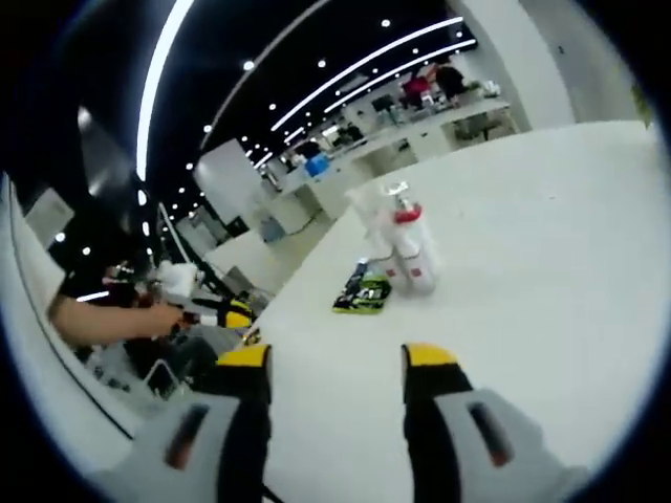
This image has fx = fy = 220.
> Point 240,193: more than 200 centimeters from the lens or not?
Yep.
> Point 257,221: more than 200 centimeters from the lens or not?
Yep.
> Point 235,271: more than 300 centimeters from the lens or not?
Nope.
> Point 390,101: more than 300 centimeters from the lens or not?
Yep.
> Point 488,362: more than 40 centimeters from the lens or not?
Nope.
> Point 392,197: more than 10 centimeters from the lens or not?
Yep.
